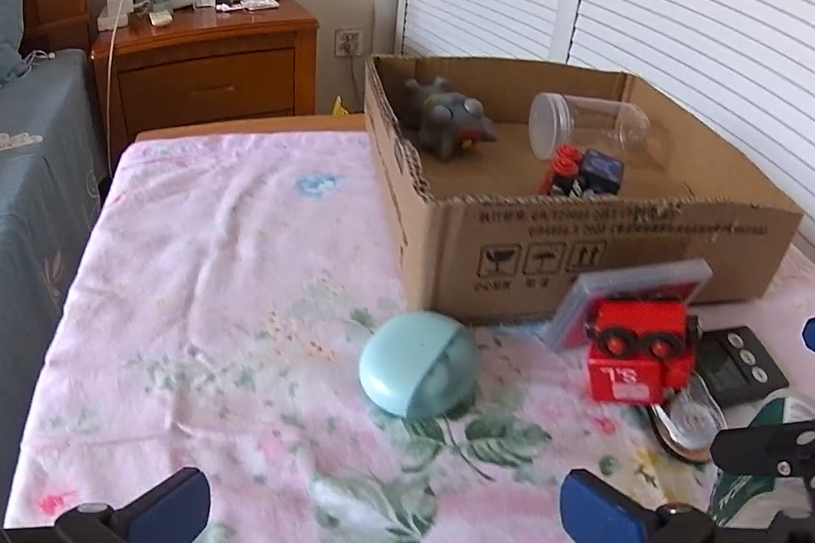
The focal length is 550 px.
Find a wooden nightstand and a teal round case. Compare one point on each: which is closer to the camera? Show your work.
Wooden nightstand: at (203, 61), depth ≈ 98.1 cm
Teal round case: at (418, 354), depth ≈ 24.5 cm
Compare the depths: 24.5 < 98.1
Closer to the camera: teal round case
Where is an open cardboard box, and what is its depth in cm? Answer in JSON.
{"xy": [615, 239], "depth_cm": 25.9}
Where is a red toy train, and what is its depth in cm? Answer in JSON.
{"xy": [637, 350], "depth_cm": 22.7}
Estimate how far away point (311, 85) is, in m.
1.116
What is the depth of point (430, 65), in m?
0.412
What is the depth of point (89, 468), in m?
0.215
